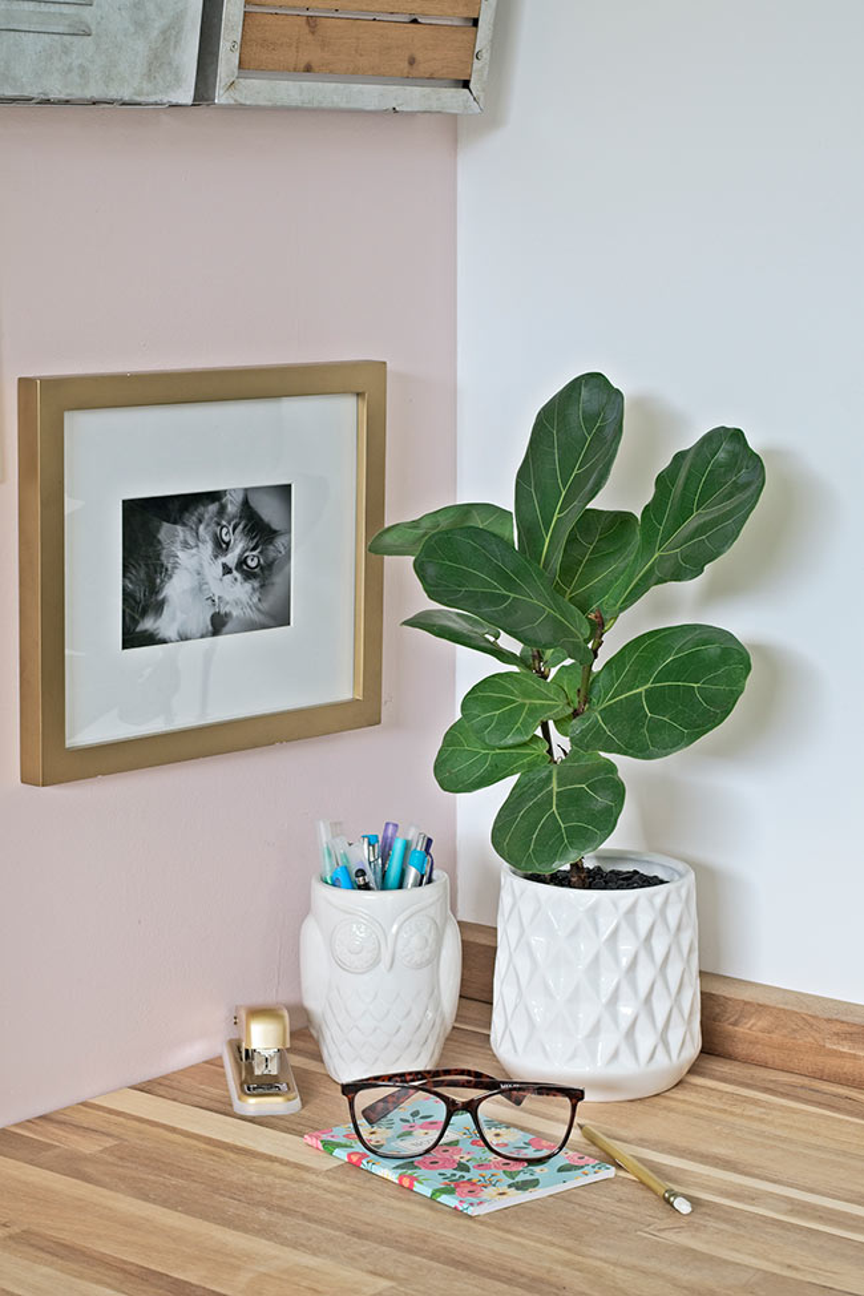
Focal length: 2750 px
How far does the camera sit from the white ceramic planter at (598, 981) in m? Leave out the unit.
1.78
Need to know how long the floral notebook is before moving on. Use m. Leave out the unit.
0.19
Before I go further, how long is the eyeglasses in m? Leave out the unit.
0.14
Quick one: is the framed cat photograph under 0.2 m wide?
Nope.
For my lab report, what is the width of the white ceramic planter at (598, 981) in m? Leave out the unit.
0.13
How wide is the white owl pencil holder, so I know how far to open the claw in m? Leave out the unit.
0.10
